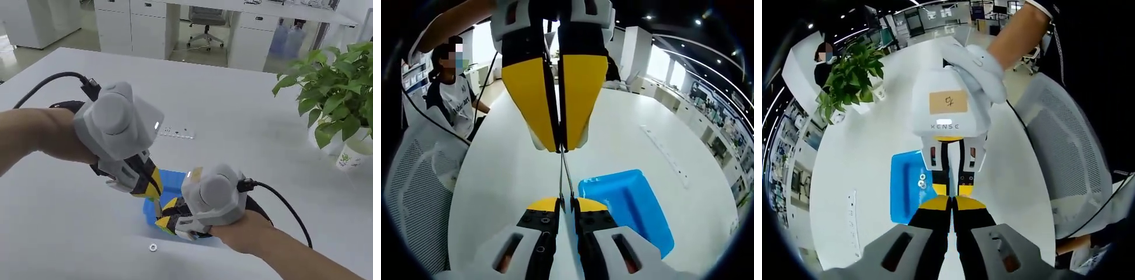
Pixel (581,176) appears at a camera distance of 9.4 inches.
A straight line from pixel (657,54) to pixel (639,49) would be 36.6 inches long.
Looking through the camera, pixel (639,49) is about 104.2 inches away.
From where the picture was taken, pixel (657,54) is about 106.8 inches away.
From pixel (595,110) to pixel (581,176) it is 12.4 inches.
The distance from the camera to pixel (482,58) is 109.0 inches.
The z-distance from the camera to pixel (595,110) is 18.5 inches.
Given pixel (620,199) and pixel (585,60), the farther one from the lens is pixel (620,199).
